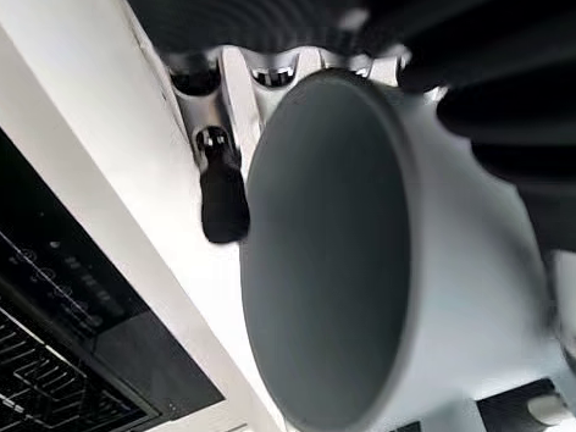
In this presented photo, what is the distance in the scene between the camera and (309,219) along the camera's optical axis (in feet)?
0.439

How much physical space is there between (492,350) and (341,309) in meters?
0.054

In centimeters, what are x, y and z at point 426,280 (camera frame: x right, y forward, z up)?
(2.7, 7.0, -1.2)

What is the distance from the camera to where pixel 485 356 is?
3.29 inches

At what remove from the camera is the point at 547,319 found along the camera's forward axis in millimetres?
91

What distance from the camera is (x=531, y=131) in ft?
0.163

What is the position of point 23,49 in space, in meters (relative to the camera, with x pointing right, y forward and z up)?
(-0.154, 0.256, 0.097)

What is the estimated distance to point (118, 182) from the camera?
0.317m

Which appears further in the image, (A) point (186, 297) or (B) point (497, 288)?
(A) point (186, 297)

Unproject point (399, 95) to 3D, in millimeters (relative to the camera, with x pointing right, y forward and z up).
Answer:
(22, 76, 24)

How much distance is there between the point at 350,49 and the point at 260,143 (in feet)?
0.181

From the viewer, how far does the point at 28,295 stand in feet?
1.214

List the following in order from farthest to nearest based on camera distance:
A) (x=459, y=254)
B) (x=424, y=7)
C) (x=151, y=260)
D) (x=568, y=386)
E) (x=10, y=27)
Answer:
(x=151, y=260) > (x=10, y=27) > (x=568, y=386) > (x=459, y=254) > (x=424, y=7)

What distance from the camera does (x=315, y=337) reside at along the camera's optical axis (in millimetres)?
123

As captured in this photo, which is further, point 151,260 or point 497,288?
point 151,260

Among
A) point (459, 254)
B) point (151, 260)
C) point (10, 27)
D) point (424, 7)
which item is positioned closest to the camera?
point (424, 7)

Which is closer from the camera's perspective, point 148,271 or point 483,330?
point 483,330

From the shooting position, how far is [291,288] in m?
0.131

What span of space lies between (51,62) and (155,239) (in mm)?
140

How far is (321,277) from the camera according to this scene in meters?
0.133

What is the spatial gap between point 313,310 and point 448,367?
0.182 ft

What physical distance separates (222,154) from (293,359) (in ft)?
0.231

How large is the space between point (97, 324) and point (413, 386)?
0.398m
